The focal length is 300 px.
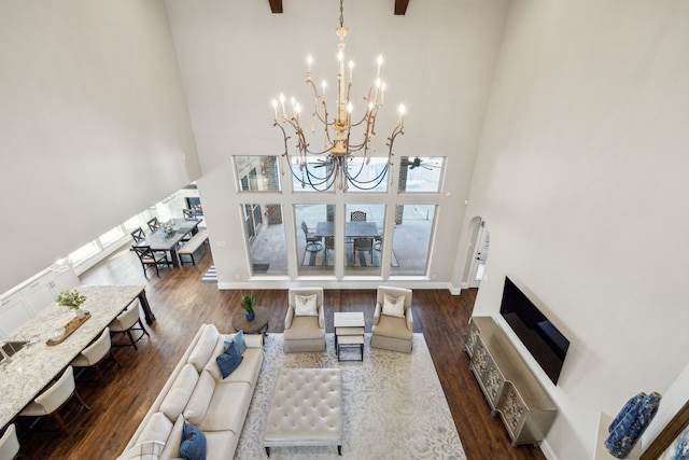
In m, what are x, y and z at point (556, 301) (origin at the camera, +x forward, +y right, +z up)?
(4.05, 2.89, -0.97)

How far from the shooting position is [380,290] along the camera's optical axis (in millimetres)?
6332

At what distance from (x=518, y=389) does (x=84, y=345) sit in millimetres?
6908

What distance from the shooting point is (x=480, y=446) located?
4.41 meters

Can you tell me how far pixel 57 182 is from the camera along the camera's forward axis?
3412mm

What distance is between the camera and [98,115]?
3938 millimetres

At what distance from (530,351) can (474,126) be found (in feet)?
14.5

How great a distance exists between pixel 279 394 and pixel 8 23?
17.7 feet

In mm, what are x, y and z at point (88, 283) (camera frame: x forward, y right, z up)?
(8438, -7273, -1531)

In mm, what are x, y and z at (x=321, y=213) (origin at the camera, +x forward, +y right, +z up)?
(7582, -592, 413)

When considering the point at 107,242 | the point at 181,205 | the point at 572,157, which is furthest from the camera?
the point at 181,205

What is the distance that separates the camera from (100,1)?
157 inches

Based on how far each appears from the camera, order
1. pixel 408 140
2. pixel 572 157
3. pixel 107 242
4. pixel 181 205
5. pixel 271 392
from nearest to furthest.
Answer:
pixel 572 157 < pixel 271 392 < pixel 408 140 < pixel 107 242 < pixel 181 205

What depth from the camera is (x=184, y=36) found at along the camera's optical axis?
5.57m

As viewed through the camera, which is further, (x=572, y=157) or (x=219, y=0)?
(x=219, y=0)

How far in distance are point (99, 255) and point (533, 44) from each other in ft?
40.8

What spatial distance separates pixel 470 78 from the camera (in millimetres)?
5859

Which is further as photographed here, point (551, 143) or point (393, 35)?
point (393, 35)

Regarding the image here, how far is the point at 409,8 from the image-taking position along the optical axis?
5.37 metres

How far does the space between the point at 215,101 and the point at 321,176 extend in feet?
9.16

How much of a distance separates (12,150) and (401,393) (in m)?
6.07

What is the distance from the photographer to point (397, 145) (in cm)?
647

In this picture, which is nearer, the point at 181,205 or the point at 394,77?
the point at 394,77
